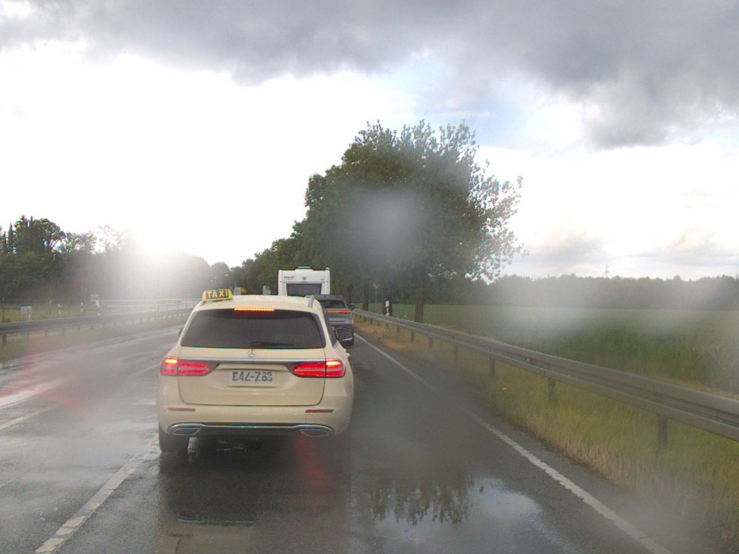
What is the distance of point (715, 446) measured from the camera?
350 inches

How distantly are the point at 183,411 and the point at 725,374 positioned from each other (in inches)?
758

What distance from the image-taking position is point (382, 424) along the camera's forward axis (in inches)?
306

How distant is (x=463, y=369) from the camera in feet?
59.1

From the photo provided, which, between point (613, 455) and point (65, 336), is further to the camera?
point (65, 336)

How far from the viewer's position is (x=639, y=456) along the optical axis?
8.28 metres

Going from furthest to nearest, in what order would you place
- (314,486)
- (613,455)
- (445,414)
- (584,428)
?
(445,414)
(584,428)
(613,455)
(314,486)

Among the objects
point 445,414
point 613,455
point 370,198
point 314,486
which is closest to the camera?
point 314,486

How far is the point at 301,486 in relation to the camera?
7694 mm

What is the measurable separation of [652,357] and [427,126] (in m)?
28.0

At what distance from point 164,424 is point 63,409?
15.8 ft

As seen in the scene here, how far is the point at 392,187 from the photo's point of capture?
54.4 m

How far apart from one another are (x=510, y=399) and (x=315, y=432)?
5586 millimetres

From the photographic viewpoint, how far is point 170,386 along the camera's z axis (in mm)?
7736

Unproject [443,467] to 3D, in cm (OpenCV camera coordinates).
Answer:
(66, 165, 830)

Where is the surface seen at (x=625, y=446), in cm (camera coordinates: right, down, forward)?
(243, 153, 878)

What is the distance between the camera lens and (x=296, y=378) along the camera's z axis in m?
7.79

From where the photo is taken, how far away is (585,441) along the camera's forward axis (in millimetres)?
9311

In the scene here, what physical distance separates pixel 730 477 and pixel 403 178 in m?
48.8

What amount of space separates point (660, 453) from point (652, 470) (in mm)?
492

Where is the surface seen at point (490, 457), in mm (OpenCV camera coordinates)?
(1156, 1642, 8772)

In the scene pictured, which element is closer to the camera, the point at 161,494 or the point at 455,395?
the point at 161,494

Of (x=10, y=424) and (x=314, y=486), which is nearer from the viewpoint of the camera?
(x=314, y=486)
